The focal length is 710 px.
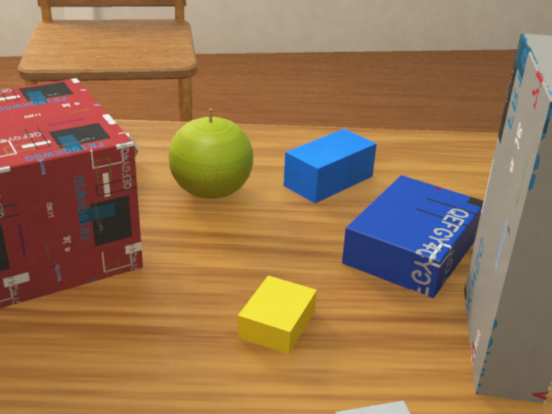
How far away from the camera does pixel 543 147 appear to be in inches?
12.19

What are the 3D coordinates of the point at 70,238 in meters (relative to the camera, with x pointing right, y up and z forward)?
(-0.125, -0.019, 0.436)

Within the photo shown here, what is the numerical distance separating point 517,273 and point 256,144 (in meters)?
0.334

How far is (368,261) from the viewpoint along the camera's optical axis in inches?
18.65

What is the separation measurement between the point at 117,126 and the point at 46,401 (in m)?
0.168

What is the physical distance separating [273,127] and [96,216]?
0.881 ft

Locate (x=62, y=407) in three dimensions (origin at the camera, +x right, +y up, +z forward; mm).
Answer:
(-110, -104, 370)

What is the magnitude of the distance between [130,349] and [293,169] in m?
0.211

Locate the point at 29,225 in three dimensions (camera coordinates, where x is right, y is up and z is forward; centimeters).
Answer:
(-14.4, -1.1, 41.8)

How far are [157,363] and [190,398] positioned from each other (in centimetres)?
3.3

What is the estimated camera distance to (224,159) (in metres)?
0.519

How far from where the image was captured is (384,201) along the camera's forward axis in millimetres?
502

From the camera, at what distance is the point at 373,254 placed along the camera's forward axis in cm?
46.9

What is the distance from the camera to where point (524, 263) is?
13.42 inches

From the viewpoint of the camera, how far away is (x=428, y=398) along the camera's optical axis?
385 millimetres

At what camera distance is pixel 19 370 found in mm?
391

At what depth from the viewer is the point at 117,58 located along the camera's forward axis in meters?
1.826
